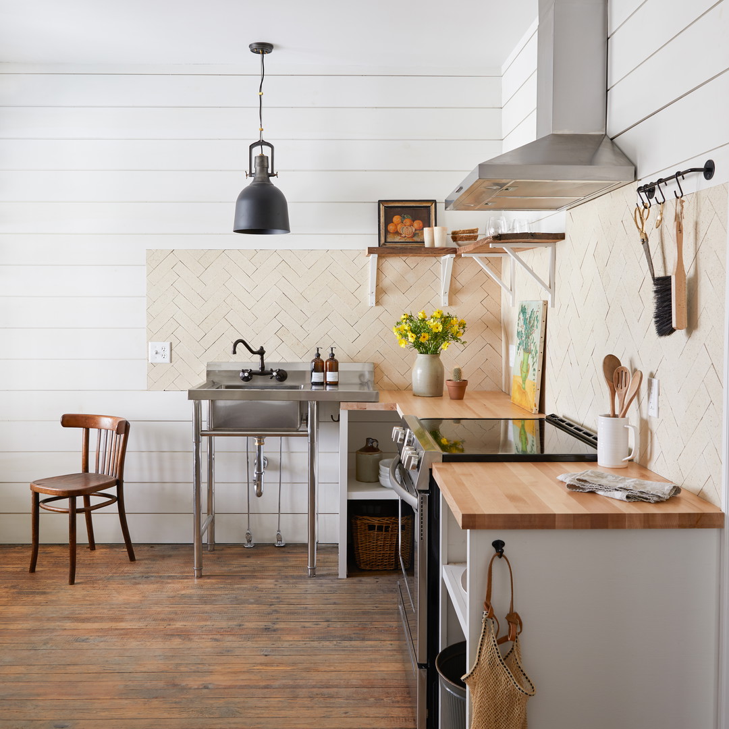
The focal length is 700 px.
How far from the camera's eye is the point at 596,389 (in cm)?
239

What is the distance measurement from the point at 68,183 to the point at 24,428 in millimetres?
1320

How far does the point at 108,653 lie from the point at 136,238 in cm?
208

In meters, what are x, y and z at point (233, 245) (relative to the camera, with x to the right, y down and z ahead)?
(-0.70, -0.64, 3.72)

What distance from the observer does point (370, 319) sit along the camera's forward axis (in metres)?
3.75

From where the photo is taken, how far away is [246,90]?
12.0 ft

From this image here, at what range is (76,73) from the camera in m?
3.62

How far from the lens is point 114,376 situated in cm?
375

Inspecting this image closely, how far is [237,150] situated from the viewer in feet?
12.1

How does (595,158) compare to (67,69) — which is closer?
(595,158)

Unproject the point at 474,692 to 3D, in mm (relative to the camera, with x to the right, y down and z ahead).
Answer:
(235, 702, 1491)

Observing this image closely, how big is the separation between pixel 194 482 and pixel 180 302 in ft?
3.20

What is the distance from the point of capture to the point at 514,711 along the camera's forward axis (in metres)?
1.48

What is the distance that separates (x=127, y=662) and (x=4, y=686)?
40 centimetres

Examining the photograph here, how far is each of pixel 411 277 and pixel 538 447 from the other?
5.72 ft

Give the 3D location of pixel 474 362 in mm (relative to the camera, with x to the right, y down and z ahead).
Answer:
(593, -9, 3771)

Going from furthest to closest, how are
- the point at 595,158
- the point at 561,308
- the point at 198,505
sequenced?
the point at 198,505
the point at 561,308
the point at 595,158

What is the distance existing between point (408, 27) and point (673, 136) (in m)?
1.80

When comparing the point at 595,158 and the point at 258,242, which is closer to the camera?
the point at 595,158

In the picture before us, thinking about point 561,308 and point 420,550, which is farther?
point 561,308

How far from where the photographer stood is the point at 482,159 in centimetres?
371

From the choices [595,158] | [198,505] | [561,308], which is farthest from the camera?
[198,505]

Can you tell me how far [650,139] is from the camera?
1.95m
